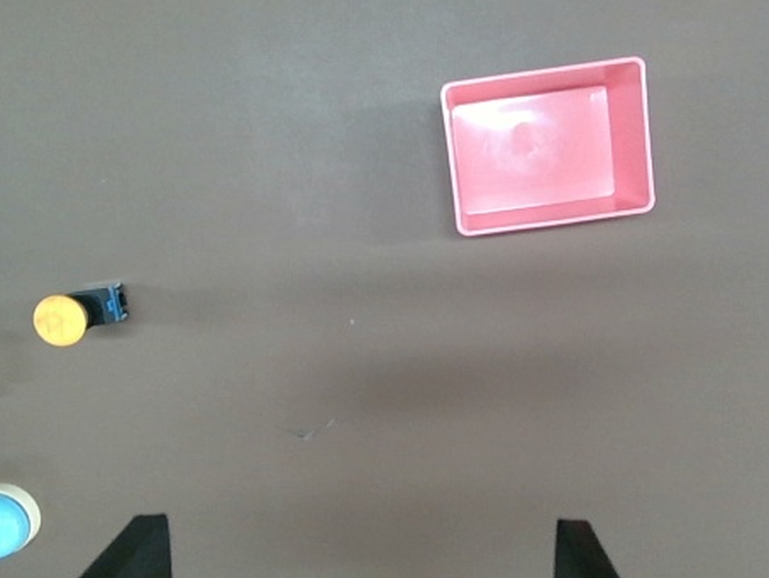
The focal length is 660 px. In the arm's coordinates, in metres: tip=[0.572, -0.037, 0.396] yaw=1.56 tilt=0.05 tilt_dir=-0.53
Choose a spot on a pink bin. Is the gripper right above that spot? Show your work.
Pink bin: at (549, 143)
Where the gripper would land: (406, 293)
Offset right in the image ~ 0.119 m
Offset up in the image ~ 0.122 m
Image right, in the arm's axes = (cos(yaw), sin(yaw)) = (cos(1.56), sin(1.56)) = (0.011, 1.000)
Image up, in the arm's axes = (-sin(yaw), cos(yaw)) = (-1.000, 0.011)
Move = offset right * image right + offset up * image up = 0.119 * (0.011, 1.000) + 0.122 * (-1.000, 0.011) = (-0.121, 0.120) m
Goal = tip + move = (0.572, -0.037) + (-0.121, 0.120) = (0.451, 0.083) m
Length of the move = sqrt((-0.121)**2 + 0.120**2) = 0.170 m
Lined up (within 0.02 m)? 0.170 >= 0.02, so no
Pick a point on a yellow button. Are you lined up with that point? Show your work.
Yellow button: at (60, 319)
Where the gripper would land: (406, 293)
Offset right in the image ~ -0.256 m
Offset up in the image ~ -0.005 m
Image right, in the arm's axes = (cos(yaw), sin(yaw)) = (cos(1.56), sin(1.56)) = (0.011, 1.000)
Image up, in the arm's axes = (-sin(yaw), cos(yaw)) = (-1.000, 0.011)
Move = offset right * image right + offset up * image up = -0.256 * (0.011, 1.000) + (-0.005) * (-1.000, 0.011) = (0.002, -0.256) m
Goal = tip + move = (0.572, -0.037) + (0.002, -0.256) = (0.574, -0.293) m
Length of the move = sqrt(0.002**2 + (-0.256)**2) = 0.256 m
Lined up (within 0.02 m)? 0.256 >= 0.02, so no
